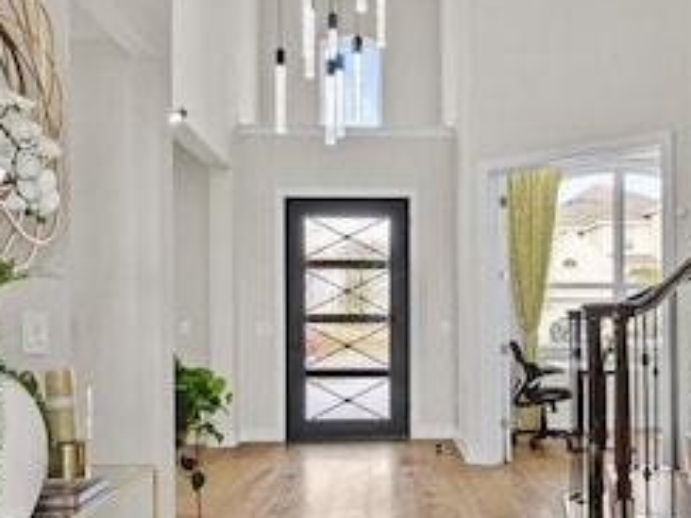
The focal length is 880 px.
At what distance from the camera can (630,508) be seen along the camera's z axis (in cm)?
291

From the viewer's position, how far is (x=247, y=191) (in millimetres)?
7898

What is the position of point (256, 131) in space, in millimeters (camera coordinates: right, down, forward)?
(-736, -1087, 7866)

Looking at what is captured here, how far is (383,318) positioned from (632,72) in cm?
315

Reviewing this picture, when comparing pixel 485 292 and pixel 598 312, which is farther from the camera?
pixel 485 292

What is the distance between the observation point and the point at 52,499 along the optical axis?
2024 millimetres

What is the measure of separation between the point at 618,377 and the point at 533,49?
12.9 feet

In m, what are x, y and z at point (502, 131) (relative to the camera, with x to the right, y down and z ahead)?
(1.20, -0.94, 6.56)

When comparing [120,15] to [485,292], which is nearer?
[120,15]

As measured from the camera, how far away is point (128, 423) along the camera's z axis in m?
3.88

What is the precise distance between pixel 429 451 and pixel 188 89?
10.9ft

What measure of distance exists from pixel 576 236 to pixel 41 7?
545 centimetres

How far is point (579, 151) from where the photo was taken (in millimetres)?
5965

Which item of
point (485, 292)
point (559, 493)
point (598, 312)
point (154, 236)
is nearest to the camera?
point (598, 312)

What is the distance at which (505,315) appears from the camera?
21.6 feet

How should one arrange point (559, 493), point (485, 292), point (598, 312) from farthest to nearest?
point (485, 292) → point (559, 493) → point (598, 312)

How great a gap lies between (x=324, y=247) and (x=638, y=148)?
10.3 ft

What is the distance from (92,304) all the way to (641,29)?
3885 millimetres

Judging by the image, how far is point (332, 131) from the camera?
517cm

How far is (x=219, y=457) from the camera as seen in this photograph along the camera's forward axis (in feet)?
23.2

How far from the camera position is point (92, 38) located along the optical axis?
376 cm

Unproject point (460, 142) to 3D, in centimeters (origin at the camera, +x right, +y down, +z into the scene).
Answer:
(99, -96, 738)

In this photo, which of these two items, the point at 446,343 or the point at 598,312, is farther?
the point at 446,343
